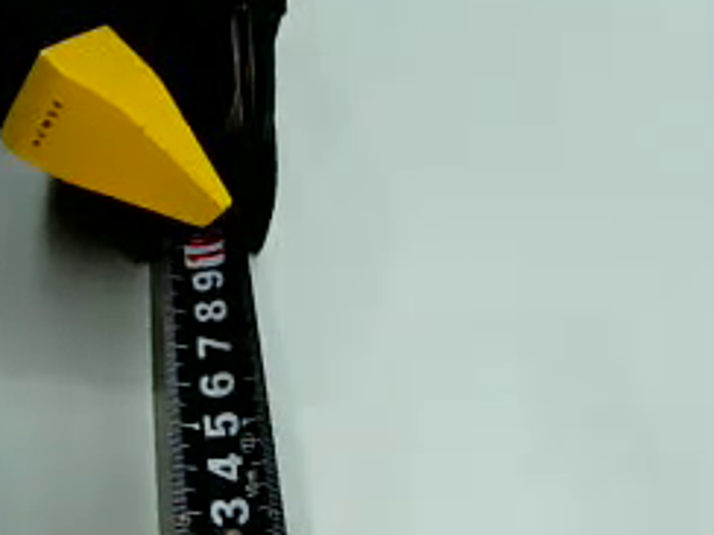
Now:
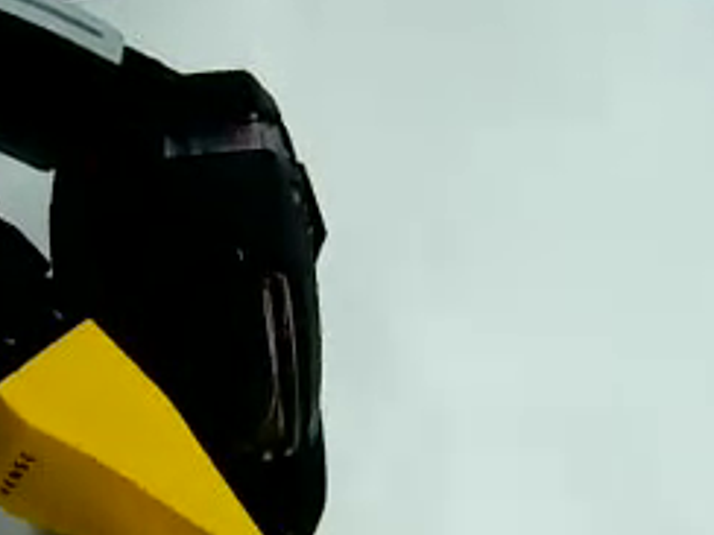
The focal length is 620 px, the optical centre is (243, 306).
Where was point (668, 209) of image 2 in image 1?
[615, 55]
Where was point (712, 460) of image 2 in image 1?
[633, 246]
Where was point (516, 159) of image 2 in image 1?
[479, 1]
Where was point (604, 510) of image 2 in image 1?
[527, 263]
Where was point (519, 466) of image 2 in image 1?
[453, 218]
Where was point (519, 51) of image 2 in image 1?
out of view
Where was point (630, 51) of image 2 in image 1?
out of view
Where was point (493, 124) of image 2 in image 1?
out of view
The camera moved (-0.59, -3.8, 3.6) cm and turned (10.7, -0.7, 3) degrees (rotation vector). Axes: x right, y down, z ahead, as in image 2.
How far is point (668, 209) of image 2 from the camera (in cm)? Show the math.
In image 1: (615, 55)
Lens distortion: too large to triangulate
Estimated depth ≈ 20.1 cm
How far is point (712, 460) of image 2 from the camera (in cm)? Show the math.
In image 1: (633, 246)
Lens distortion: too large to triangulate
Estimated depth ≈ 13.6 cm
